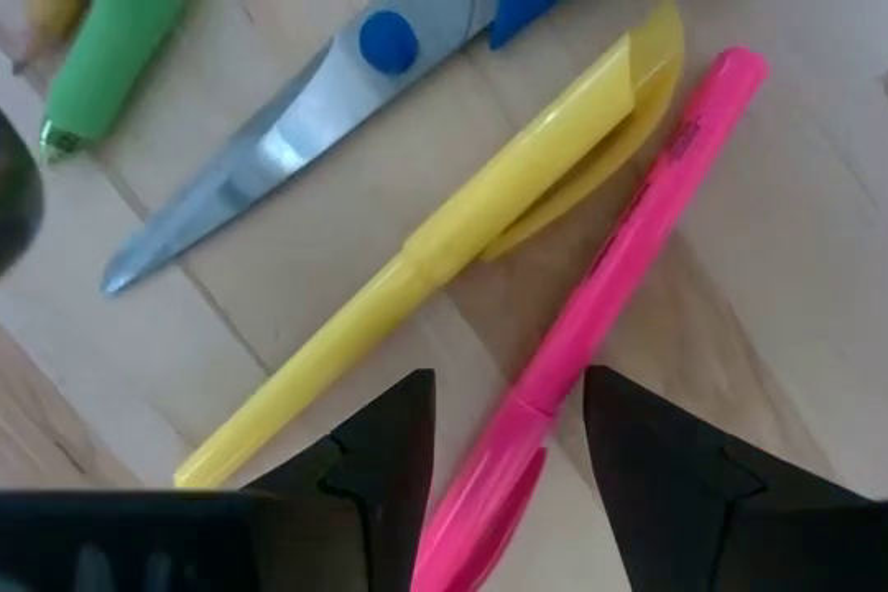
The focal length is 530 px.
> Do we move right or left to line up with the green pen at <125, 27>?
left
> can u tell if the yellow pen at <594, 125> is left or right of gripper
right
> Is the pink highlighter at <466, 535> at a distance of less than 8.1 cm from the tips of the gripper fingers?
Yes
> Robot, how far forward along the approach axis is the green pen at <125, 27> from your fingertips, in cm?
1.2
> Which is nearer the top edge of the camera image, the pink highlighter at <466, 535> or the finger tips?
The finger tips
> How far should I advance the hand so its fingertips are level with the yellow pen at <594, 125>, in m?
0.005
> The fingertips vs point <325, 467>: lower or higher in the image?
Higher
